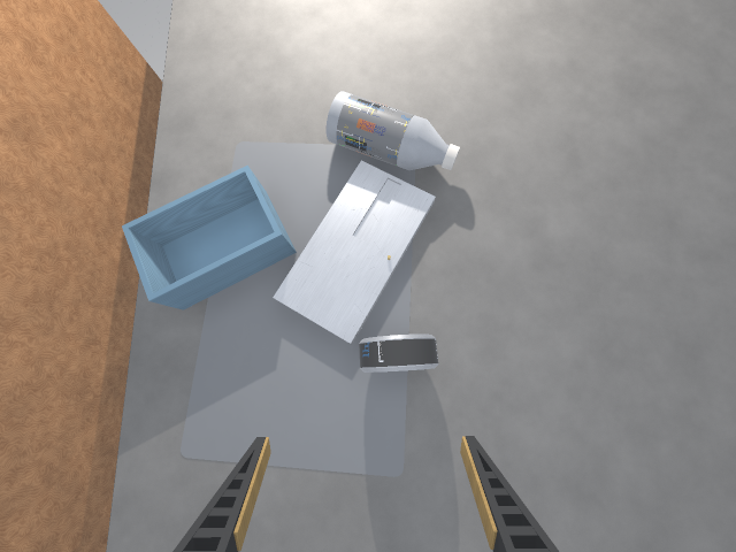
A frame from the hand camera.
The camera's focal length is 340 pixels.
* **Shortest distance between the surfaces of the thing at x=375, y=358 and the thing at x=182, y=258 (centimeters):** 15
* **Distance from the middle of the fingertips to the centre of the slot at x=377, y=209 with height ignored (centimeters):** 22
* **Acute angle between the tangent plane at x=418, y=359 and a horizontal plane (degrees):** 25
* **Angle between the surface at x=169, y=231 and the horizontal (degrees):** 90
